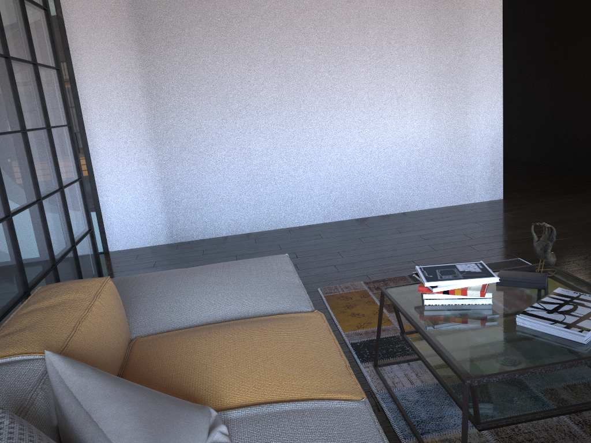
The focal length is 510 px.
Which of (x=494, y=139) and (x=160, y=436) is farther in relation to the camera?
(x=494, y=139)

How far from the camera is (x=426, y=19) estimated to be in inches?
187

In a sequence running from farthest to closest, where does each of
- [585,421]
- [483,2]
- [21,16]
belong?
[483,2] > [21,16] > [585,421]

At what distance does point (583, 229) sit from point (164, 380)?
3597 mm

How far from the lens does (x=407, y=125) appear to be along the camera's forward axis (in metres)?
4.95

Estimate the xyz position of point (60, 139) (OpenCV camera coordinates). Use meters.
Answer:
(-1.52, -0.55, 3.32)

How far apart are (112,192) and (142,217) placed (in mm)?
350

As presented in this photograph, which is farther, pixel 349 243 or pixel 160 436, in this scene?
pixel 349 243

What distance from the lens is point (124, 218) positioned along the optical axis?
4.75m

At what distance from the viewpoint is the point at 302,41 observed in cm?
463

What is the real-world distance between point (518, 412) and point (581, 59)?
5737mm

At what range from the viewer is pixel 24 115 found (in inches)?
108

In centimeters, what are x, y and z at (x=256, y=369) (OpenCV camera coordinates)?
(-12, 45, 159)

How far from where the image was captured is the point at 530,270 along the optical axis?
217 centimetres

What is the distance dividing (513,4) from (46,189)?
22.3ft

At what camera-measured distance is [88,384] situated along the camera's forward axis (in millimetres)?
1168

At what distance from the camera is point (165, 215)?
480 centimetres

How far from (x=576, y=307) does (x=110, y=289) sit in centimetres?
164

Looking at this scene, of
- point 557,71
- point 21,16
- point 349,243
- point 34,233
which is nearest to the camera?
point 34,233

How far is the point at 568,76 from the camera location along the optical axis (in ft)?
20.6

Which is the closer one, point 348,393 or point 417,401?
point 348,393

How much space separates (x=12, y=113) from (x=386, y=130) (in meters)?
3.31

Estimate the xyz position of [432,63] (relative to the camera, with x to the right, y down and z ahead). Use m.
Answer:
(1.30, -1.53, 4.85)
